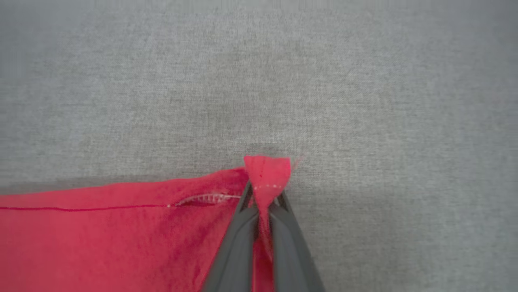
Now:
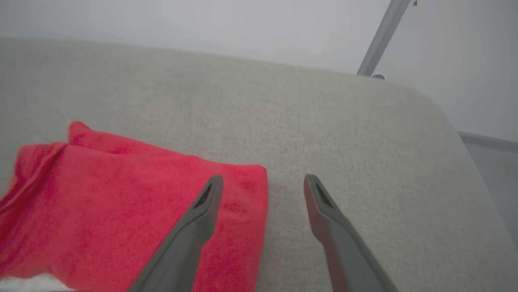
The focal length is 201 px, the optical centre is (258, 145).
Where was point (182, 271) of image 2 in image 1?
on the gripper
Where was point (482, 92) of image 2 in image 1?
out of view
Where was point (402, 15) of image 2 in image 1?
out of view
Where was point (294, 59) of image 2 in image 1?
out of view
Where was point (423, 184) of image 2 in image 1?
out of view
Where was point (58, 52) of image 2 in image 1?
out of view
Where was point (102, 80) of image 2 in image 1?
out of view
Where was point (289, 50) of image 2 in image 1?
out of view
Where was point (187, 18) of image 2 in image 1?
out of view
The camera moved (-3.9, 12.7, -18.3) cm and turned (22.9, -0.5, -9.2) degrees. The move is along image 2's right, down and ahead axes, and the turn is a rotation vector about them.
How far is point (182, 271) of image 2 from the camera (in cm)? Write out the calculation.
Match in image 1: it moves with the camera, so can't triangulate
Depth by eye ≈ 6.0 cm
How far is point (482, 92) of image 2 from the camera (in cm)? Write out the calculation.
Match in image 1: out of view, so can't triangulate
Depth by eye ≈ 56.9 cm
